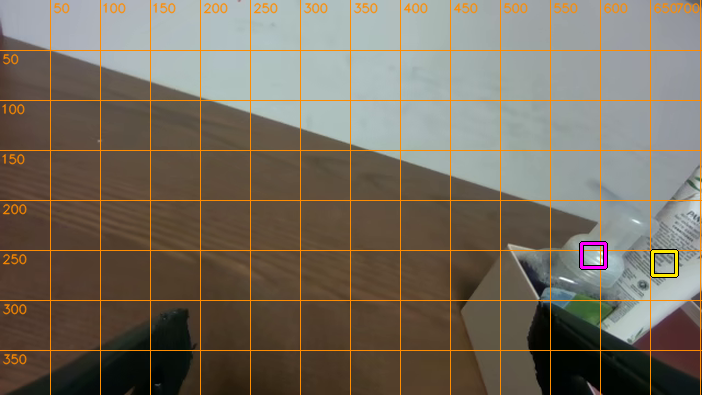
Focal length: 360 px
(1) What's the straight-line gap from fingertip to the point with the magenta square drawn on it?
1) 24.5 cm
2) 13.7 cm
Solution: 1
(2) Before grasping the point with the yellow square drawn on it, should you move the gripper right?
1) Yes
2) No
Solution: 1
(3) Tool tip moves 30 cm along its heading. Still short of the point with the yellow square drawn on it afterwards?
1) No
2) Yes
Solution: 1
